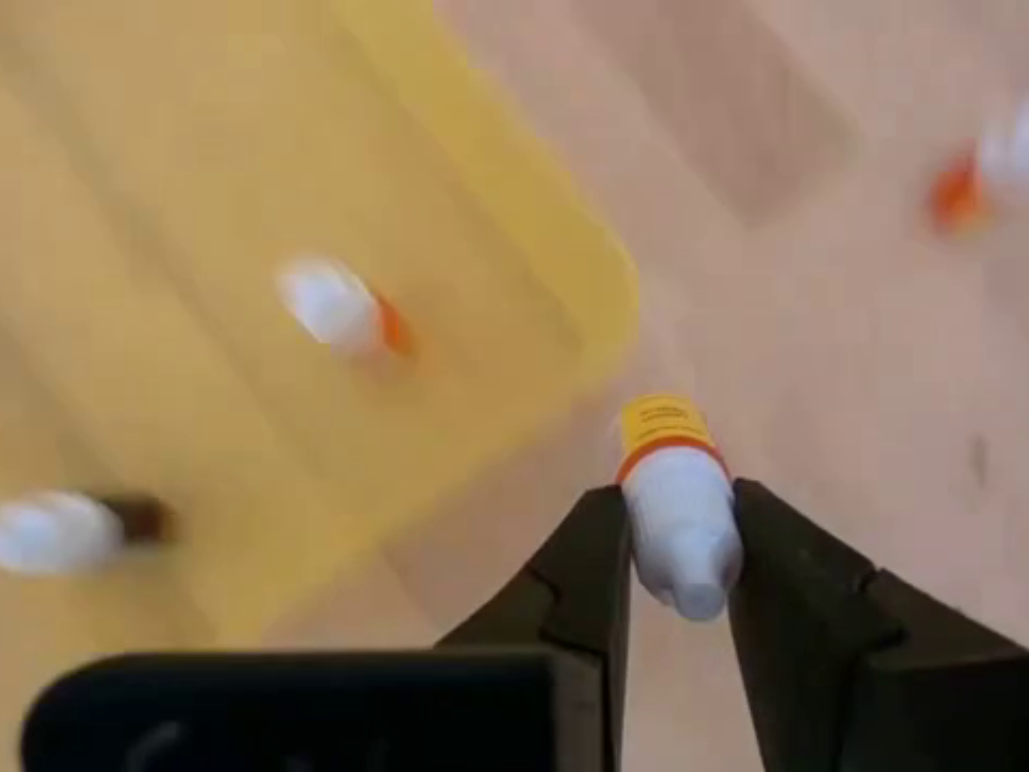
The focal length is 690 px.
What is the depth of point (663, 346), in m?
0.20
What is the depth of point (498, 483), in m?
0.19
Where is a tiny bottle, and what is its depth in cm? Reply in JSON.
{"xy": [674, 472], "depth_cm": 9.6}
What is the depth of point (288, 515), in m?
0.19
